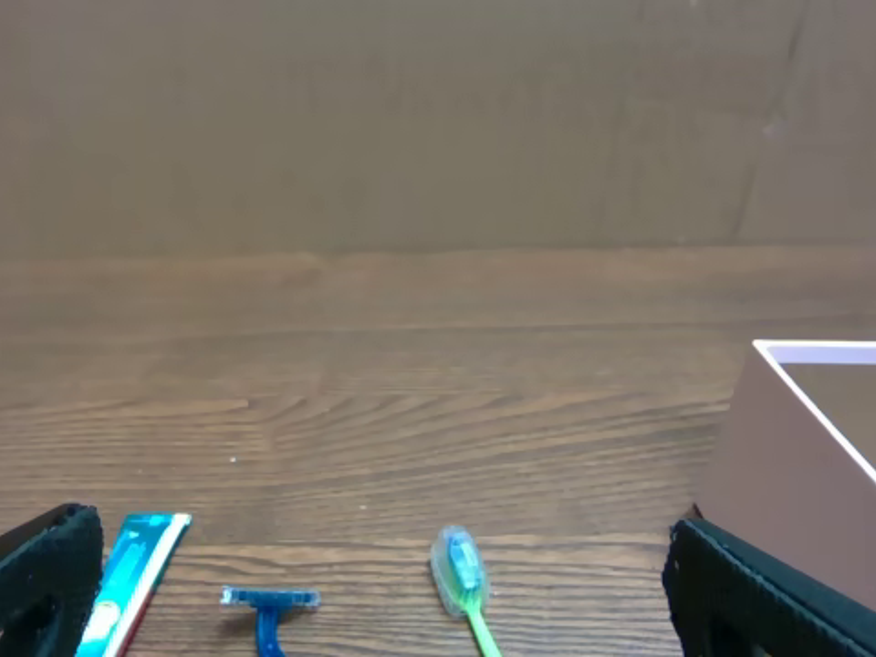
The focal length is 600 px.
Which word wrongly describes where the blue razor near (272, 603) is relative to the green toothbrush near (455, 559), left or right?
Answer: right
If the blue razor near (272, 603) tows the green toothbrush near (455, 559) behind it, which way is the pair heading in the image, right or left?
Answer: left
